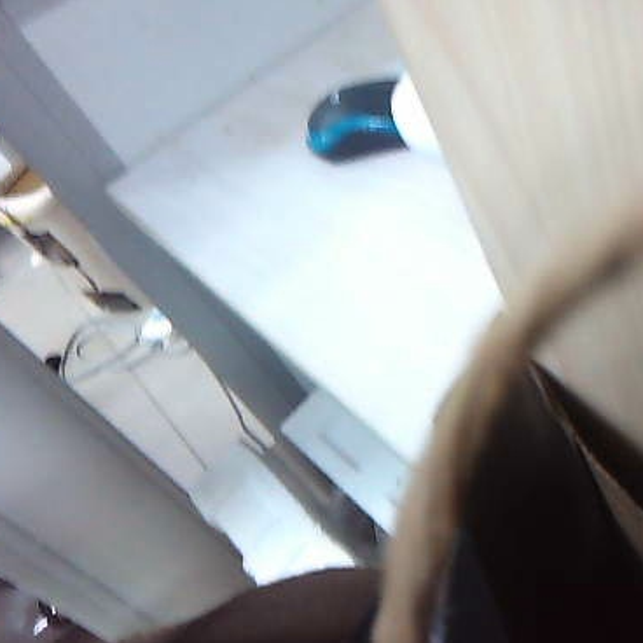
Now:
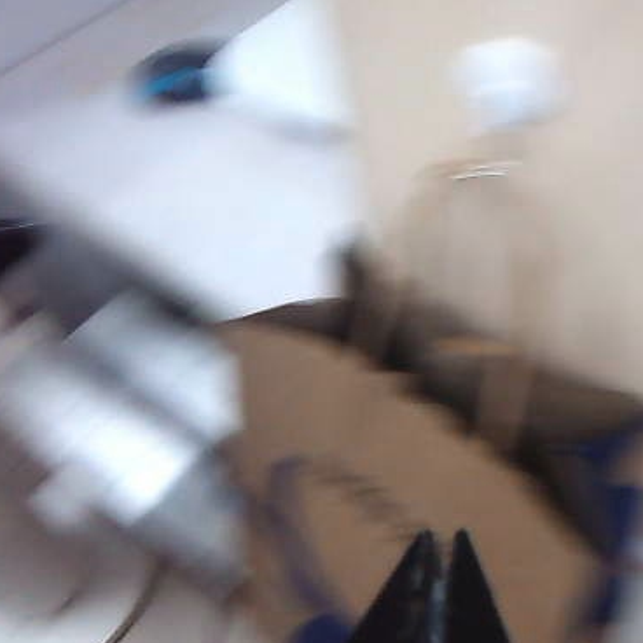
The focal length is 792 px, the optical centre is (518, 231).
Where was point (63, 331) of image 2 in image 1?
[278, 418]
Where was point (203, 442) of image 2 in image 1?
hidden
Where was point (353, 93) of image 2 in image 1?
[496, 94]
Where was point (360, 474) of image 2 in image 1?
out of view
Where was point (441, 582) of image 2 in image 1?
on the gripper
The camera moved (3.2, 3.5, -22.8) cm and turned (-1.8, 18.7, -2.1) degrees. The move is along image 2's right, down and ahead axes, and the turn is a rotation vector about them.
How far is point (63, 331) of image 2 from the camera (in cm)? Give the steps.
In image 1: (278, 418)
Lens distortion: small
Corrected for the turn = (278, 418) rotated by (1.8, -18.7, 2.1) degrees = (-53, 407)
Shift in x = -53 - 63 = -116 px
Pixels from centre = -53 - 518 = -571 px
Depth = (focal length * move right - pixels from centre * move ahead) / shift = (792 * 3.2 - (-571) * (-22.8)) / (-116) = (2534.4 - 13018.8) / (-116) = -10484.4 / (-116) = 90.4 cm
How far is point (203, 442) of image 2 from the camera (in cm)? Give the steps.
In image 1: hidden, so can't triangulate
Depth ~ 75.4 cm
